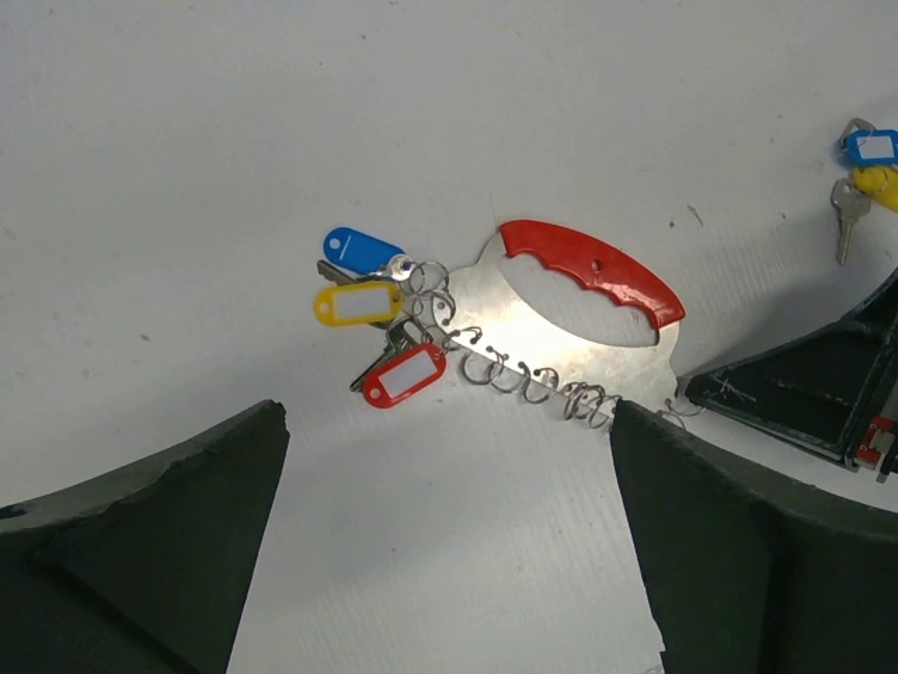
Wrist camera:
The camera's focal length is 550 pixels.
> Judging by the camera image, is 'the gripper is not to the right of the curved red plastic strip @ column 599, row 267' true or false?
True
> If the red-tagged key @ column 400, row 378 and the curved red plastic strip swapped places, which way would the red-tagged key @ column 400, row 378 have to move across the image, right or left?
Right
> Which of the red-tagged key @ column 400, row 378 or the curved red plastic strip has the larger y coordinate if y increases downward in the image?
The red-tagged key
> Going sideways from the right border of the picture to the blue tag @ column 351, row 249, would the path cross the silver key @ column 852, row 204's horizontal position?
Yes
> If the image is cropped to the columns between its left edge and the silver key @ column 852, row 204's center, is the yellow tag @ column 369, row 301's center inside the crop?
Yes
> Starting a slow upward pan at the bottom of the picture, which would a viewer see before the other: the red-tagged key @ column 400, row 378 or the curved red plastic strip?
The red-tagged key
